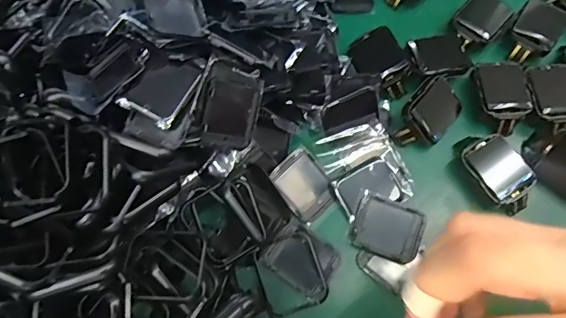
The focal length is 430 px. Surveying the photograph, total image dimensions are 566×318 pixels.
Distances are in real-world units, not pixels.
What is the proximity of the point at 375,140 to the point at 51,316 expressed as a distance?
0.210m

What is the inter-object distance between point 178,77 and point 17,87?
0.088 m

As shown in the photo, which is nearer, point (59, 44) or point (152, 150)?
point (152, 150)

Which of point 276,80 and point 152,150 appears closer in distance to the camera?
point 152,150

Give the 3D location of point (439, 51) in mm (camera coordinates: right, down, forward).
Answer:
(112, -77, 311)

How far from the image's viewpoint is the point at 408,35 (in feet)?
1.052

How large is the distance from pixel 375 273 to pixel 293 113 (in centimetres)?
11.4

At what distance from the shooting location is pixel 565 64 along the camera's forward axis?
0.293 metres

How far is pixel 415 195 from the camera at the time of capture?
0.276 meters

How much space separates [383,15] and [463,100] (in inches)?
3.44

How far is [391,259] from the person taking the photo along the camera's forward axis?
25.8 centimetres

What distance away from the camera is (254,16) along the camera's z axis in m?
0.278

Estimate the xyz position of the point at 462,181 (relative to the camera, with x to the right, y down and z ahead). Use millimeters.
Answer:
(117, 15, 283)

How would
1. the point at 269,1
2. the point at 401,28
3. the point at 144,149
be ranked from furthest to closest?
the point at 401,28 → the point at 269,1 → the point at 144,149

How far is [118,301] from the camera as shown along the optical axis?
0.208 metres

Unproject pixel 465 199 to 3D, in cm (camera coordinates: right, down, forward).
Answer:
(11.6, 2.6, 27.7)

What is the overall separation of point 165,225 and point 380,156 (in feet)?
0.449

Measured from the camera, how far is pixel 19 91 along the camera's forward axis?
237 millimetres

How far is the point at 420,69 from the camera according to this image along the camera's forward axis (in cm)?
28.9

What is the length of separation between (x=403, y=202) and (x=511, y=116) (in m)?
0.090

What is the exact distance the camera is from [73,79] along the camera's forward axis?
0.245 metres

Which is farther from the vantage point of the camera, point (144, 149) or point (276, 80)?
point (276, 80)

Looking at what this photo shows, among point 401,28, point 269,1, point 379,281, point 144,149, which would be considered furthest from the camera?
point 401,28
